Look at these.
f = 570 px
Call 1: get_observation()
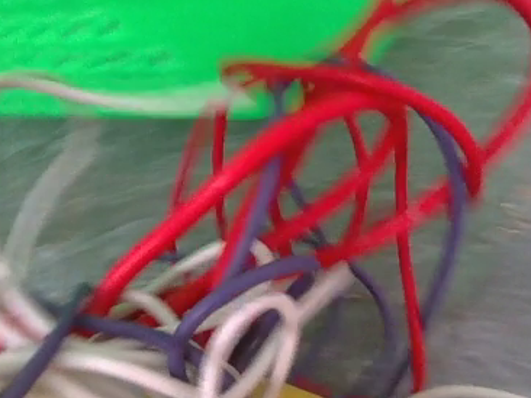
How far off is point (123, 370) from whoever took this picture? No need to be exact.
7 cm
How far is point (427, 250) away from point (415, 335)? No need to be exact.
2 cm
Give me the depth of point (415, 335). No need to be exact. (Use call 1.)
11 cm
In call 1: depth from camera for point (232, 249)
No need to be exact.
7 cm
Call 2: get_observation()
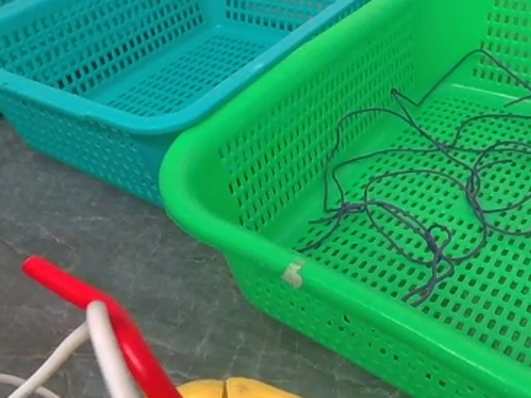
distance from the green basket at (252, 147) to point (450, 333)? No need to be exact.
18 cm
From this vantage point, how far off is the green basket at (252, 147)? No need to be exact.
35 cm
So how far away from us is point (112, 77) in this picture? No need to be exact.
56 cm
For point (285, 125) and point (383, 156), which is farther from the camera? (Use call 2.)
point (383, 156)
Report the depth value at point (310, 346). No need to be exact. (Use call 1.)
12 cm
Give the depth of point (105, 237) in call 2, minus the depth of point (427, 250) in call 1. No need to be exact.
28 cm
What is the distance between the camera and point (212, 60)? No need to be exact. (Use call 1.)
10 cm
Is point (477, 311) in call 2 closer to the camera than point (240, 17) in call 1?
nope
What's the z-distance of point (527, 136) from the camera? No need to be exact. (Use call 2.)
46 cm
